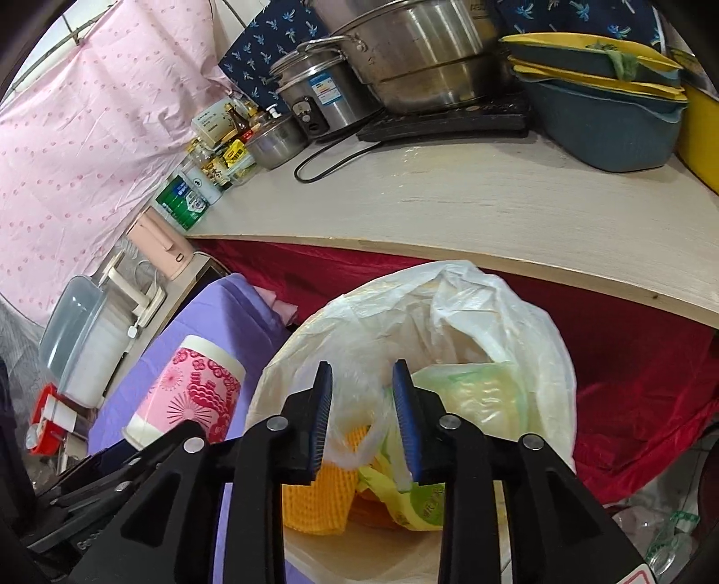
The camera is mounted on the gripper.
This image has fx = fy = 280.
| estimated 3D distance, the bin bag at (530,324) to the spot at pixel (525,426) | 6.4 centimeters |
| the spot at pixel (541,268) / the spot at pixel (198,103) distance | 129.9 centimeters |
